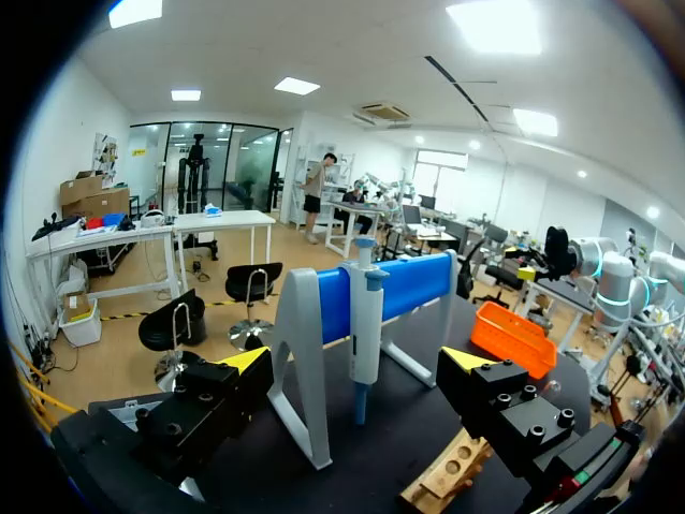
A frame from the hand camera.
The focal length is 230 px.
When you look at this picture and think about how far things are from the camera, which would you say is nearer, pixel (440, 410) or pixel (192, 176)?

Pixel (440, 410).

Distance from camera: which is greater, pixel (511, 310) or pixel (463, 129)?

Pixel (463, 129).

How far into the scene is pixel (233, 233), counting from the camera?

3.72m.

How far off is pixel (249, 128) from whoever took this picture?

4.64m.

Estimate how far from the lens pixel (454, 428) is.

0.29m.

